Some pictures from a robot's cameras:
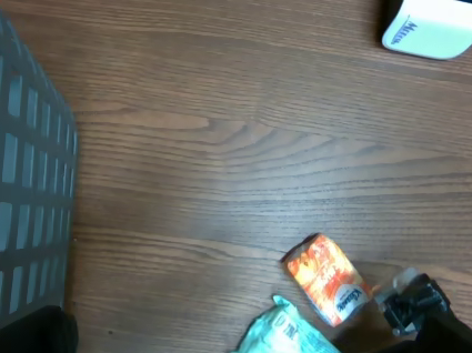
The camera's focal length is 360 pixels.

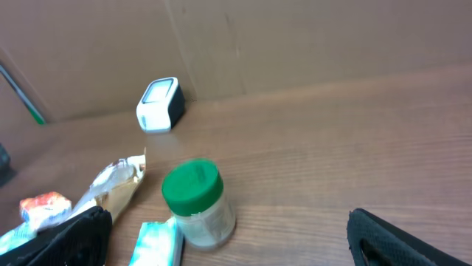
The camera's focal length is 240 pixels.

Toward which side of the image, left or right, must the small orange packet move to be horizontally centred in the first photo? left
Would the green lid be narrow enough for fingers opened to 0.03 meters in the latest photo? No.
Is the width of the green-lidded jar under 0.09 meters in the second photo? Yes.
